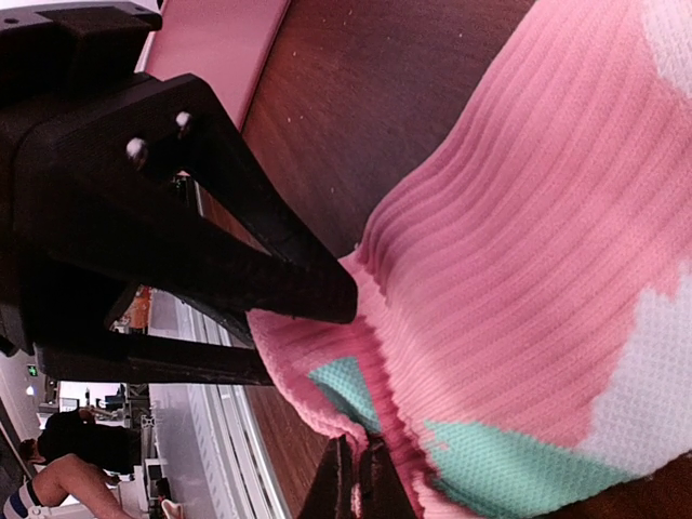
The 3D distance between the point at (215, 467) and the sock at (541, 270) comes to 26.0 cm.
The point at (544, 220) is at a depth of 6.3 cm.
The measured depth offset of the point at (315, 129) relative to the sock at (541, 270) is 9.5 cm.
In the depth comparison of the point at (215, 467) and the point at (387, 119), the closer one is the point at (387, 119).
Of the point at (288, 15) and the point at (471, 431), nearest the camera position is the point at (471, 431).
